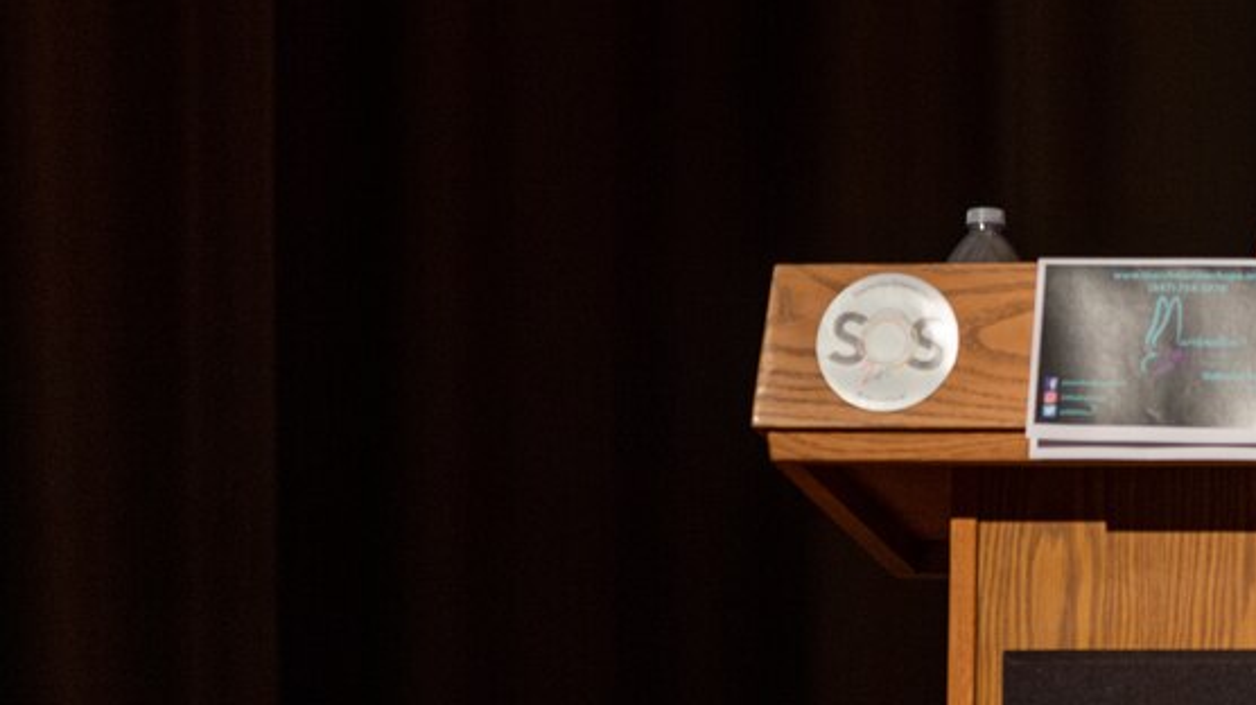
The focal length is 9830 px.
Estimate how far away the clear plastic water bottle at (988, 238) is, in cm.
689.8
